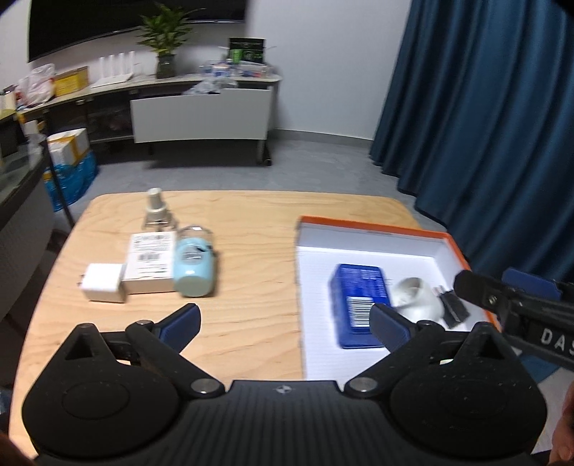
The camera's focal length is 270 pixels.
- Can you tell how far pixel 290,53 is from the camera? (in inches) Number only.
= 48.4
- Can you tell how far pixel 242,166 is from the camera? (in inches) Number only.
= 51.3
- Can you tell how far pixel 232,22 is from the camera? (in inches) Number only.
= 39.5
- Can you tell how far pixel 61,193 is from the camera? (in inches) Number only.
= 21.6
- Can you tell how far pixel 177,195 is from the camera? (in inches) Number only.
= 16.3
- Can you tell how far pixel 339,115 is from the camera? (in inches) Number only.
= 61.0
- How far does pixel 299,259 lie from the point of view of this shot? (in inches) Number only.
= 13.4
